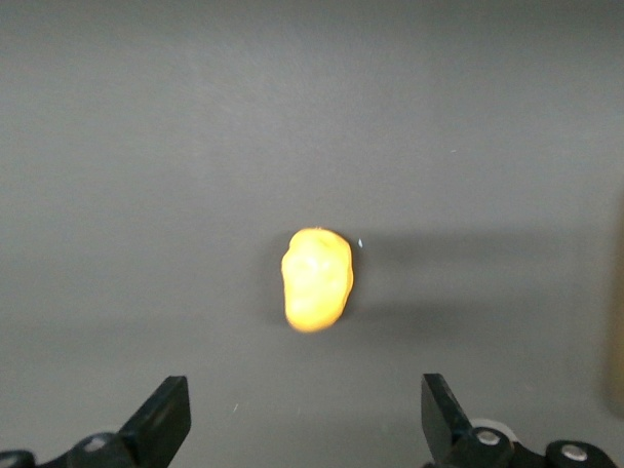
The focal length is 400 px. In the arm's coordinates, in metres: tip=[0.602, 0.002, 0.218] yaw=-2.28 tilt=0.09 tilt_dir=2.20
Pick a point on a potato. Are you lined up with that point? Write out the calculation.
Potato: pixel (316, 278)
Where the gripper would land: (323, 288)
Offset right in the picture ~ -0.005 m
Offset up in the picture ~ 0.009 m
Picture right, in the arm's axes = (cos(yaw), sin(yaw)) = (cos(-2.28), sin(-2.28)) = (-0.651, -0.759)
Picture up, in the arm's axes = (-sin(yaw), cos(yaw)) = (0.759, -0.651)
Move = offset right * picture right + offset up * picture up = -0.005 * (-0.651, -0.759) + 0.009 * (0.759, -0.651) = (0.010, -0.002) m
Target = tip + move = (0.602, 0.002) + (0.010, -0.002) = (0.612, 0.000) m
Length of the move = sqrt(0.010**2 + (-0.002)**2) = 0.010 m
Lined up (within 0.02 m)? 0.010 < 0.02, so yes
